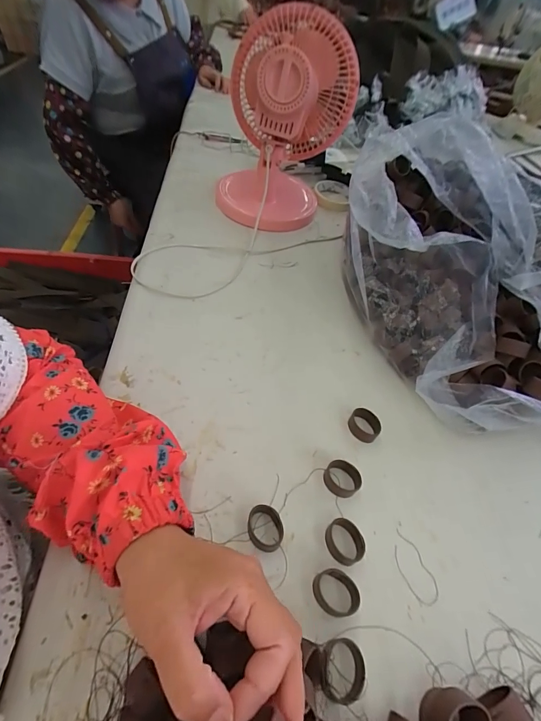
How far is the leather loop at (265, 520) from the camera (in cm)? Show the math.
Edge pixels: (265, 504), (265, 552)
Real size ≈ 4.2 cm
Size in pixels = 552 - 504 = 48 px
Focal length ≈ 350 px
Distance = focal length × real size / size in pixels = 350 × 4.2 / 48 = 30.6 cm
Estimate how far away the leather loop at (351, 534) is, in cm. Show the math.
Edge pixels: (344, 518), (344, 565)
Real size ≈ 4.2 cm
Size in pixels = 565 - 518 = 47 px
Distance = focal length × real size / size in pixels = 350 × 4.2 / 47 = 31.3 cm
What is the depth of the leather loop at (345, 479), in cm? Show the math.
Edge pixels: (323, 477), (361, 477)
Real size ≈ 3.8 cm
Size in pixels = 361 - 323 = 38 px
Distance = focal length × real size / size in pixels = 350 × 3.8 / 38 = 35.0 cm
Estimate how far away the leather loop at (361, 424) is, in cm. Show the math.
Edge pixels: (351, 413), (378, 436)
Real size ≈ 4.0 cm
Size in pixels = √((378 - 351)² + (436 - 413)²) = 35 px
Distance = focal length × real size / size in pixels = 350 × 4.0 / 35 = 40.0 cm
